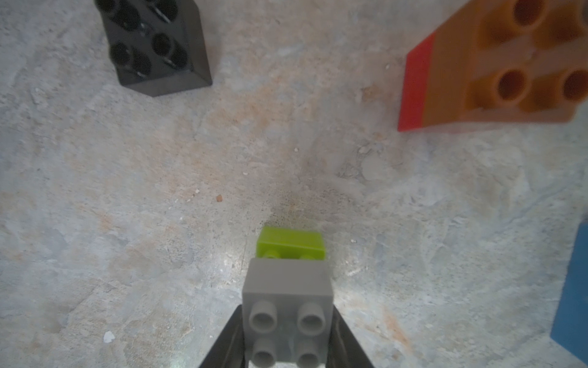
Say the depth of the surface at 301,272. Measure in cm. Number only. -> 8.2
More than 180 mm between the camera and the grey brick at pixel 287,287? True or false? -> false
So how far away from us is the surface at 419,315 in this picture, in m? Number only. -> 0.120
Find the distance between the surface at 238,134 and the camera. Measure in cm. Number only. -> 10.7
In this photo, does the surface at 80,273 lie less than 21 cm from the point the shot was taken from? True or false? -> true
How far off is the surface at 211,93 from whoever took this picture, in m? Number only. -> 0.105
